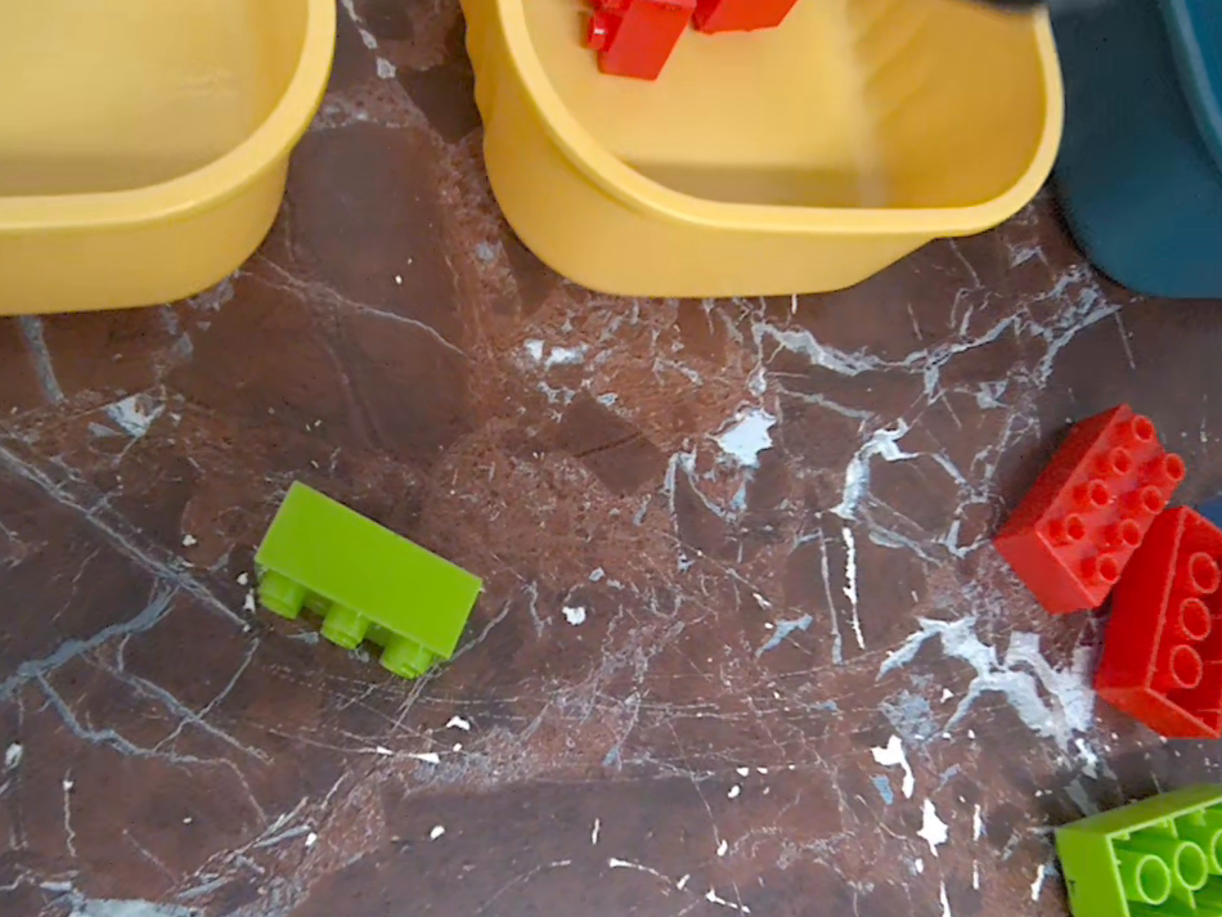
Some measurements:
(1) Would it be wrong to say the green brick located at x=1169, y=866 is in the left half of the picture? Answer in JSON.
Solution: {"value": "yes"}
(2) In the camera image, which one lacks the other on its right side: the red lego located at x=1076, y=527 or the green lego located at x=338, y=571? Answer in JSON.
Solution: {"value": "the red lego"}
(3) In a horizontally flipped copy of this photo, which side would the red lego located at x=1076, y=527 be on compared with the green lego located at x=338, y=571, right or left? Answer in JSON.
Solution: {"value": "left"}
